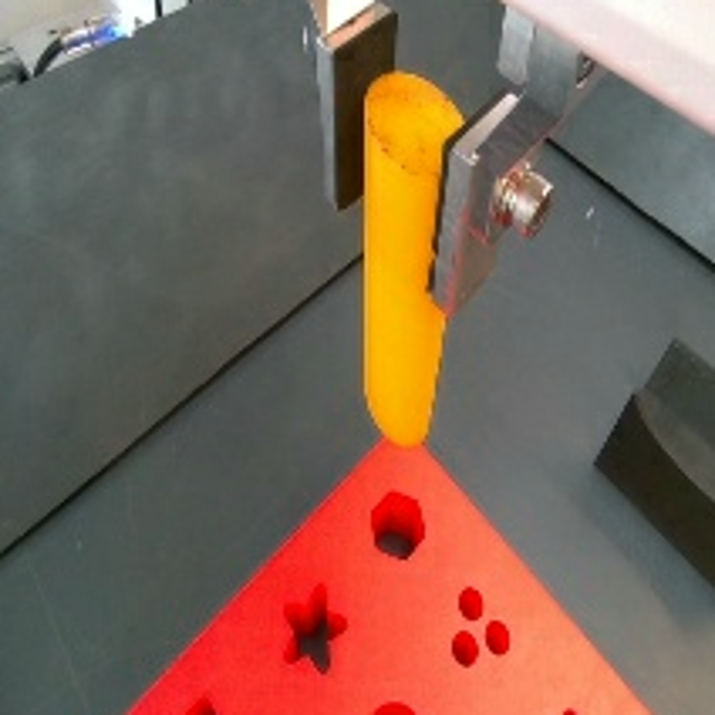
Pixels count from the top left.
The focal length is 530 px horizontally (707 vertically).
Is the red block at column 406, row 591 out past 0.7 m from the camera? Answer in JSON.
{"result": false}
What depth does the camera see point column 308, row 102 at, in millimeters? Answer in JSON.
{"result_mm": 457}
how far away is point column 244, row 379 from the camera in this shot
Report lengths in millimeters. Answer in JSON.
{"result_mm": 449}
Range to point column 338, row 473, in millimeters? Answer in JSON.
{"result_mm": 410}
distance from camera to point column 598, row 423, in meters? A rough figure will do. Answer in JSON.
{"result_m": 0.43}
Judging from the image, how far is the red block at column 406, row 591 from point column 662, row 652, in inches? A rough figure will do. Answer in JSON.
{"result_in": 7}
